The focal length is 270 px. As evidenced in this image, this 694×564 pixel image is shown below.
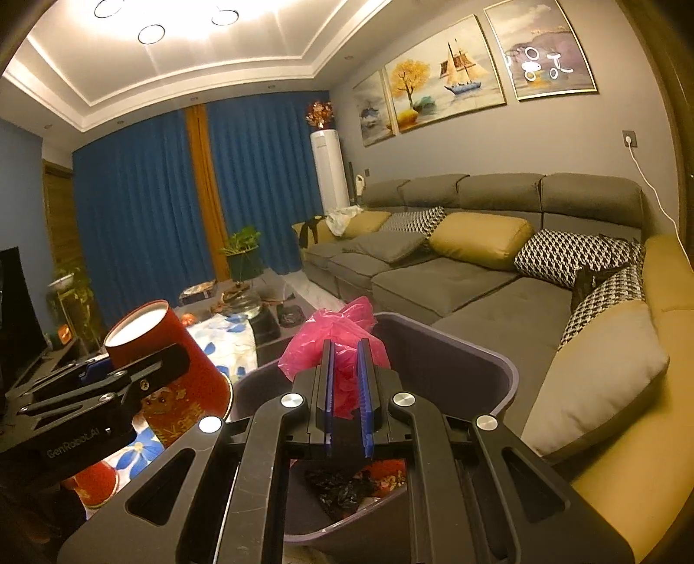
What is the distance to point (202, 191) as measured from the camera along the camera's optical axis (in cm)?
273.4

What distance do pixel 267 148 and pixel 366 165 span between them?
126.2 cm

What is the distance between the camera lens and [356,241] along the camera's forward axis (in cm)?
204.5

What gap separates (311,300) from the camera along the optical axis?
2.428m

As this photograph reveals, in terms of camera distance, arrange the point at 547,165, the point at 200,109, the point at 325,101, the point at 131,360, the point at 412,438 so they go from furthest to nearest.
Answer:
the point at 325,101 → the point at 200,109 → the point at 547,165 → the point at 131,360 → the point at 412,438

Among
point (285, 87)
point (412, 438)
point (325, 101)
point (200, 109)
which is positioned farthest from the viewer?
point (325, 101)

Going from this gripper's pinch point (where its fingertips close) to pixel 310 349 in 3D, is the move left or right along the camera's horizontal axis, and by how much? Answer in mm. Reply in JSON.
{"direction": "left", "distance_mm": 19}

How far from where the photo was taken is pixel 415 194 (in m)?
2.095

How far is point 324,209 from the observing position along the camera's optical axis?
3340 millimetres

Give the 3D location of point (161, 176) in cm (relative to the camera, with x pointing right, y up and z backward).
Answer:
(-217.0, 127.0, -244.9)

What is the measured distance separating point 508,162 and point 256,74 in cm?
280.4

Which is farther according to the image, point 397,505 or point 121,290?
point 121,290

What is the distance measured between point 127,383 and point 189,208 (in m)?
3.280

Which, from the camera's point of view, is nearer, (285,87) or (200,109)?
(200,109)

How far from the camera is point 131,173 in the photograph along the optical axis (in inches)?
88.40

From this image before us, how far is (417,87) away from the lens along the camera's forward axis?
1.824 metres

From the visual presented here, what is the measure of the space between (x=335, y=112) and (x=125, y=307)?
12.330ft

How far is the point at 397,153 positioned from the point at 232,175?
1.933 metres

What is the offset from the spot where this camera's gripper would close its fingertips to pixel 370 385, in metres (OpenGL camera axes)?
(0.008, 0.001, 0.042)

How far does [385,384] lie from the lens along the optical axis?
3.55 inches

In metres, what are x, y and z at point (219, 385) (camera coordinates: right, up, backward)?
(-0.083, -0.067, -0.155)

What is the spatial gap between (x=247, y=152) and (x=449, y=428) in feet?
11.415

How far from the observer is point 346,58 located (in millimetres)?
2187

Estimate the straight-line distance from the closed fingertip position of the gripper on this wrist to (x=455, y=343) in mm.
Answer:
157

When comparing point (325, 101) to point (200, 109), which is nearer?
point (200, 109)

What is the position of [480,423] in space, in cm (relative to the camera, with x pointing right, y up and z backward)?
(4.0, -4.1, -6.4)

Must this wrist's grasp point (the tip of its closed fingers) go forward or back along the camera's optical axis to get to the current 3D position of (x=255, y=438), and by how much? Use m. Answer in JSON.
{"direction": "back", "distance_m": 0.069}
